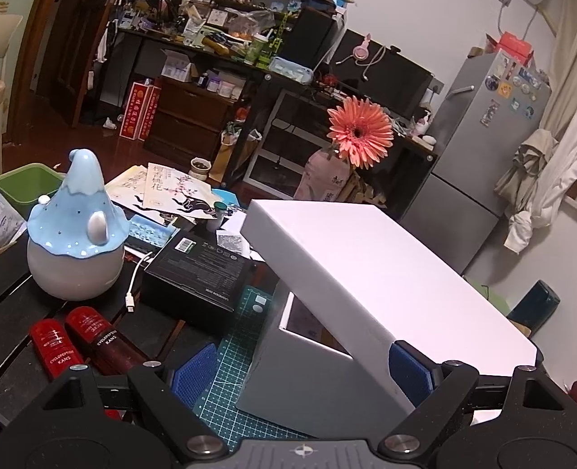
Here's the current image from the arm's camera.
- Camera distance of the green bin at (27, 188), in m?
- 0.91 metres
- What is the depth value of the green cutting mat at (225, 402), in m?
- 0.28 metres
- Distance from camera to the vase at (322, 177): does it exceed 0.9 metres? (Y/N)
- N
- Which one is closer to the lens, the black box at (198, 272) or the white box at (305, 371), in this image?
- The white box
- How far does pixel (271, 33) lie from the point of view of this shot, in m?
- 1.70 metres
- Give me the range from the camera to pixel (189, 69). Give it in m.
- 1.77 metres
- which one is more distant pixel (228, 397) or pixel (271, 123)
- Pixel (271, 123)
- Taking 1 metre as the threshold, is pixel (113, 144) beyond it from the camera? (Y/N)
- Y
